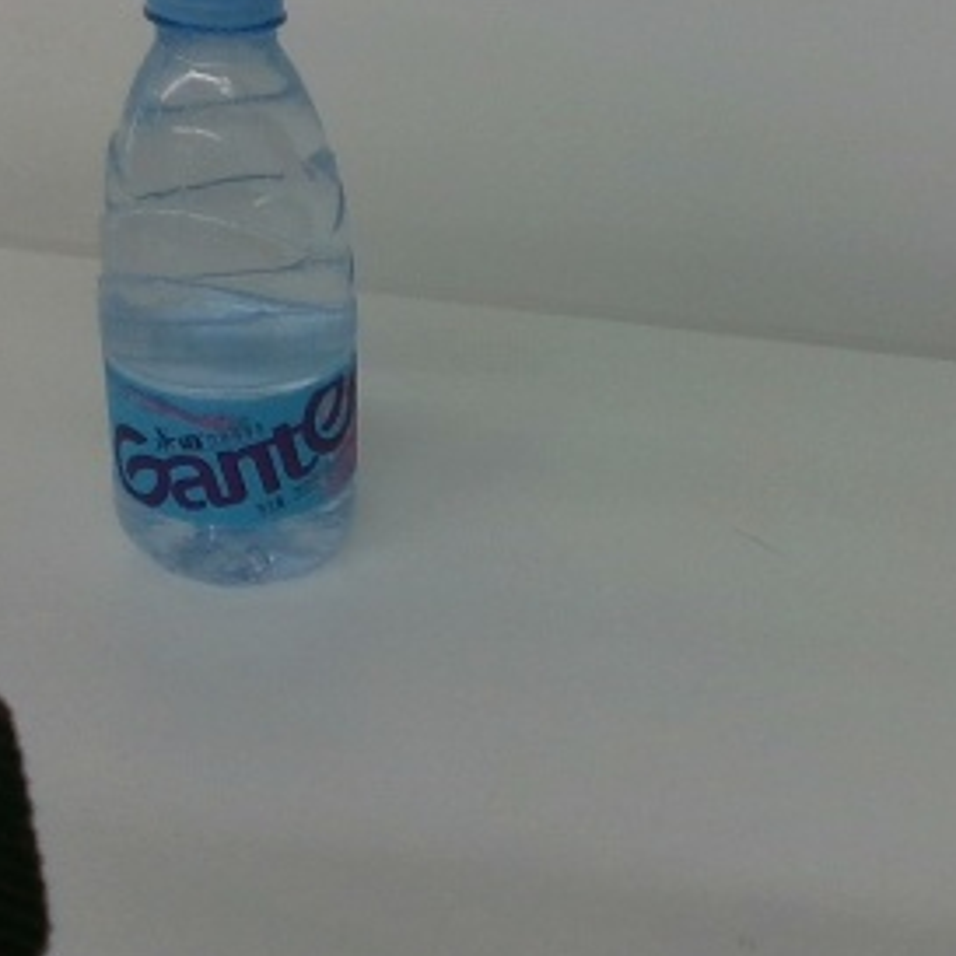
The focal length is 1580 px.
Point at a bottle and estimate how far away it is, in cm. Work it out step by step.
Location: (225, 288)
Endpoints: (103, 260), (351, 260)
Apparent size = 351 - 103 = 248 px
Actual size ≈ 6.1 cm
Depth = focal length * actual size / apparent size = 1580 * 6.1 / 248 = 38.9 cm
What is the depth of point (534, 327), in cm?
60.0
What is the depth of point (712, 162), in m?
0.622
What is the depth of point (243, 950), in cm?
32.7
